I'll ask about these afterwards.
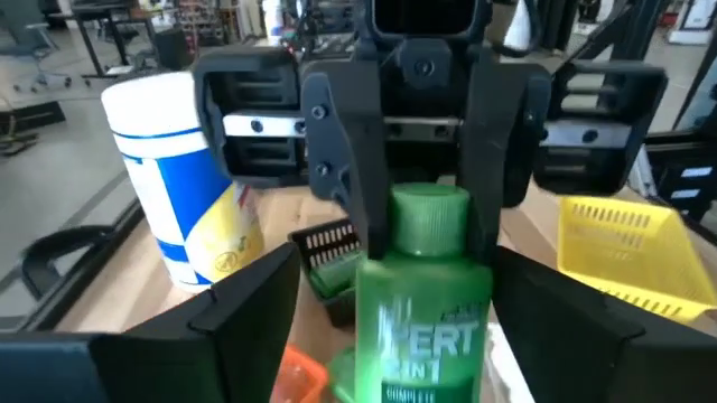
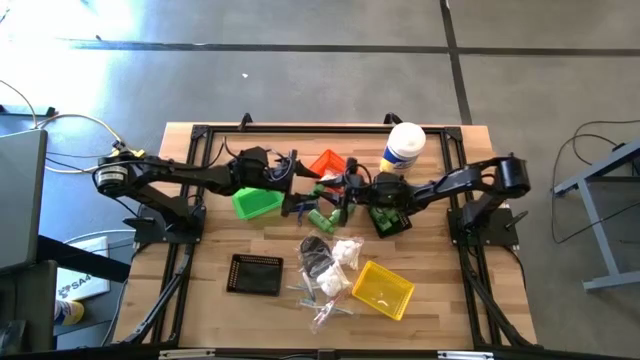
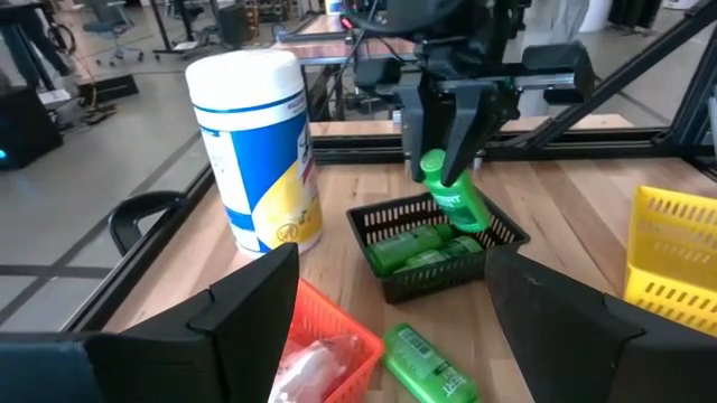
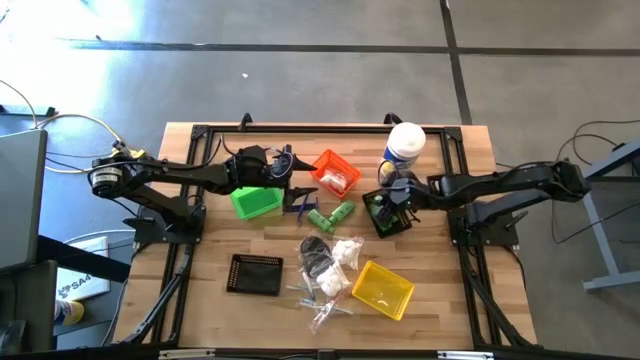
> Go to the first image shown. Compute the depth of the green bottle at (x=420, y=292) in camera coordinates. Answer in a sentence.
The depth is 87 mm.
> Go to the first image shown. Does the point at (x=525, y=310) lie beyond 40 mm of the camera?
Yep
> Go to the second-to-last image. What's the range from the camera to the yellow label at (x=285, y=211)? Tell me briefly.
387 mm from the camera.
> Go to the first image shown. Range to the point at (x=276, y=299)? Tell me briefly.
Approximately 86 mm.
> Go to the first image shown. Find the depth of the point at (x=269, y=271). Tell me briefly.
Looks like 85 mm.
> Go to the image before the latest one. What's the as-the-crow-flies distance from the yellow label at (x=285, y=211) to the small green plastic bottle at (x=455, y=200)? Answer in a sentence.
That's roughly 183 mm.
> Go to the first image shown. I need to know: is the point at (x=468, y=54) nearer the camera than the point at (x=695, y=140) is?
Yep
